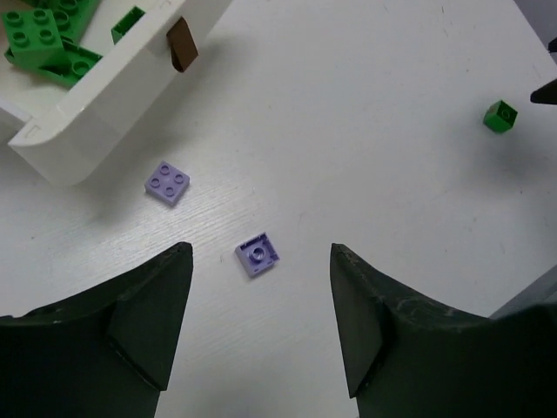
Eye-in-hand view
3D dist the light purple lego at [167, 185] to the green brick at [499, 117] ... 45 cm.
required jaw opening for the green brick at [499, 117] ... 4 cm.
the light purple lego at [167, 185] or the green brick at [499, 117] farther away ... The green brick.
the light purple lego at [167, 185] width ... 3 cm.
